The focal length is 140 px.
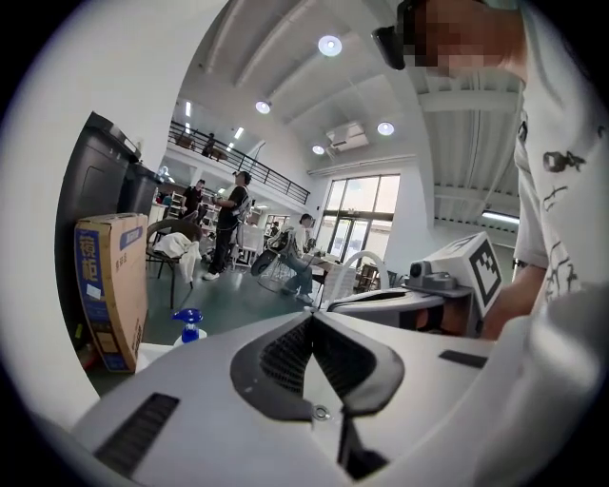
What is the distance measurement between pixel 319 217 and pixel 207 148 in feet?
17.25

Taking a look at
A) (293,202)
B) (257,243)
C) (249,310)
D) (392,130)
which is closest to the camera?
(249,310)

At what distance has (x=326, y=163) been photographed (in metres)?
5.95

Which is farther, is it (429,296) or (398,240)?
(398,240)

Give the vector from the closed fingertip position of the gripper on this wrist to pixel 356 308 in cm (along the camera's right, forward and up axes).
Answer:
(3.3, 0.3, -0.3)

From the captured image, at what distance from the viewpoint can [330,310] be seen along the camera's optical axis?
123 millimetres

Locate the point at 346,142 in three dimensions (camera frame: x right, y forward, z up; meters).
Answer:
(1.291, 4.166, 3.354)

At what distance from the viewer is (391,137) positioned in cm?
385.4

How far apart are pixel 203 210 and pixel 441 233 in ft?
22.36

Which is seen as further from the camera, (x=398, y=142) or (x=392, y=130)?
(x=398, y=142)

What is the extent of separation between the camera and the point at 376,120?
3522 millimetres

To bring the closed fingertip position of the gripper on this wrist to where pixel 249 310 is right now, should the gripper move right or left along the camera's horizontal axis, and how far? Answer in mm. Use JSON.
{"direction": "left", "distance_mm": 611}

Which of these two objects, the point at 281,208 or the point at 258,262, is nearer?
the point at 258,262

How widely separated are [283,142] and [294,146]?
57.4 cm

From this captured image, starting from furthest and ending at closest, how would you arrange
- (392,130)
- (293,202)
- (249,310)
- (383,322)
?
(293,202)
(392,130)
(249,310)
(383,322)

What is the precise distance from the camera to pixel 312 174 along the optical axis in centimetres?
669.6

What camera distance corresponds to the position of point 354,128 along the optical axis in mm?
3927

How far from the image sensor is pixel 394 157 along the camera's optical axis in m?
3.79

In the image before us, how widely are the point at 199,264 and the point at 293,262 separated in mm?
1513

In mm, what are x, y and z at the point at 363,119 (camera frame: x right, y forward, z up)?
(1840, 3720, 4069)

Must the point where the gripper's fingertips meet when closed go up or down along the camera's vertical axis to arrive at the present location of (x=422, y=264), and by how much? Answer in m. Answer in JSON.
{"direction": "up", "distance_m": 0.026}

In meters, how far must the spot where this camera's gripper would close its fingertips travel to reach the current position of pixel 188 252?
1.33

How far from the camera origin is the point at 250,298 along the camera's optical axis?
1621mm

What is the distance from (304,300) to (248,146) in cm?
599.2

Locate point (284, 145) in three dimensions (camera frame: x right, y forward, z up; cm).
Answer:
(-102.1, 538.4, 412.9)

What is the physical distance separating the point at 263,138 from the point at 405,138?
514.6 cm

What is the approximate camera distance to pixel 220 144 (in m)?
4.21
